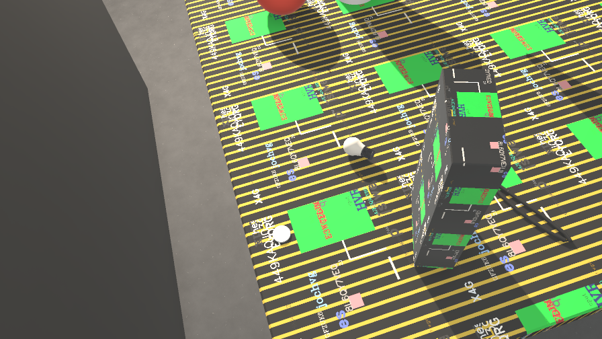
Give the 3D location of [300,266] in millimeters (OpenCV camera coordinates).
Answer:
(0, 94, 430)

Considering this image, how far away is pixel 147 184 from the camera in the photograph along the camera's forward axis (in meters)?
1.163

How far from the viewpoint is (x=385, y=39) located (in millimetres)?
597

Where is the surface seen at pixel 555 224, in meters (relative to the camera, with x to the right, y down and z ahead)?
(0.246, 0.054, 0.429)

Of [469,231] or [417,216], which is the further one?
[417,216]

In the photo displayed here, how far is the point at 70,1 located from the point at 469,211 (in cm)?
98.2

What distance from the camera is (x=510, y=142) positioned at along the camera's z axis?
0.491 metres

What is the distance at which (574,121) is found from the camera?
49.9 cm

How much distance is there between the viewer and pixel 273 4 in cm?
60.1

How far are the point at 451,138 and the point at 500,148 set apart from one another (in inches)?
1.20

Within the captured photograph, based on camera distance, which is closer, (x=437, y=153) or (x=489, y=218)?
(x=437, y=153)

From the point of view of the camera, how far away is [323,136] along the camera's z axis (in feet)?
1.689

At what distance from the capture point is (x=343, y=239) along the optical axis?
44.2 cm

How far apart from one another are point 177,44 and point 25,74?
110.1 centimetres

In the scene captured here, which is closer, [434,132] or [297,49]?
[434,132]

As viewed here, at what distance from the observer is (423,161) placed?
389 millimetres

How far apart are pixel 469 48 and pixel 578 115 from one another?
15.3 cm
